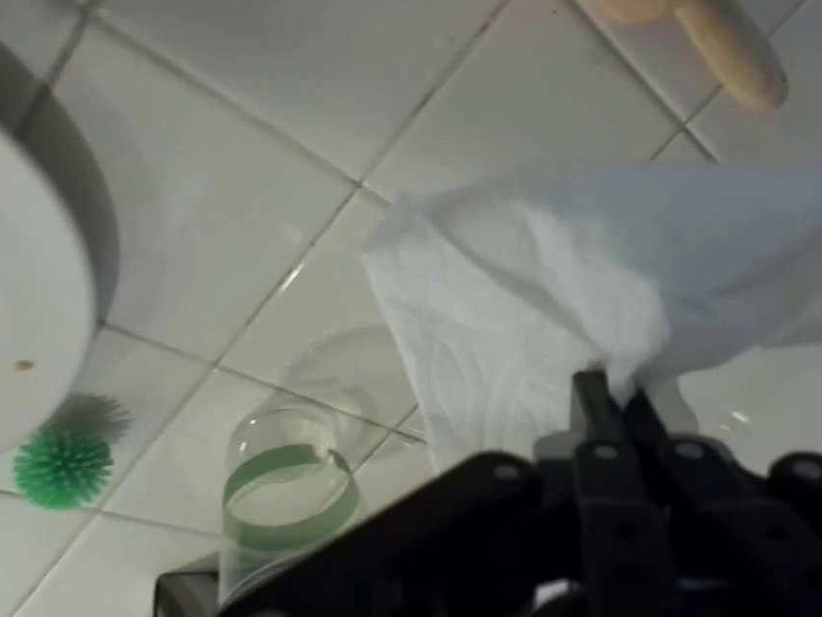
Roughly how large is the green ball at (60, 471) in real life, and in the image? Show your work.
Real size ≈ 3.5 cm
Opposite edges: (51, 509), (70, 432)
Size in the image = √((70 − 51)² + (509 − 432)²) = 79 px
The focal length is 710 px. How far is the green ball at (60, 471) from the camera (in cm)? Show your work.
Distance from the camera = focal length × real size / size in the image = 710 × 3.5 / 79 = 31.5 cm
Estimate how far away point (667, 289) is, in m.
0.158
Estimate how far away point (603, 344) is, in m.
0.165
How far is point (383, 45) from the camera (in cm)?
26.7
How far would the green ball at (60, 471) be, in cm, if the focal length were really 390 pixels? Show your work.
Distance from the camera = focal length × real size / size in the image = 390 × 3.5 / 79 = 17.3 cm
